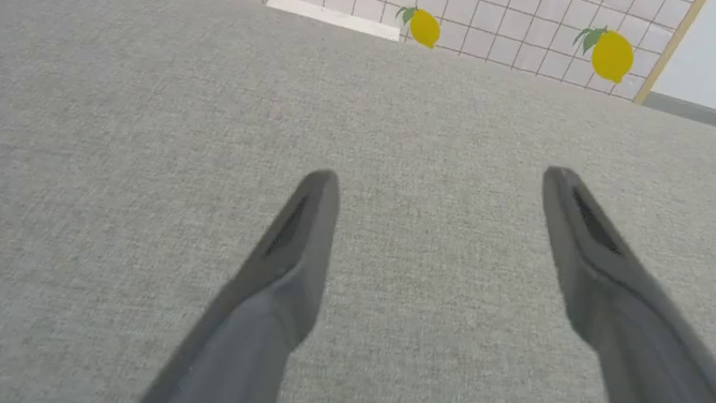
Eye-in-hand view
the spot at pixel [88, 112] camera range: 9.8 inches.
lens-to-spot at pixel [207, 66] distance: 11.3 inches.
estimated depth of the spot at pixel [45, 169]: 8.6 inches.
camera-to-spot at pixel [703, 374] distance: 2.5 inches.
depth order the spot at pixel [340, 131] vs the spot at pixel [684, 139] - farther: The spot at pixel [684, 139].
sensor-to-spot at pixel [701, 391] distance: 2.4 inches.
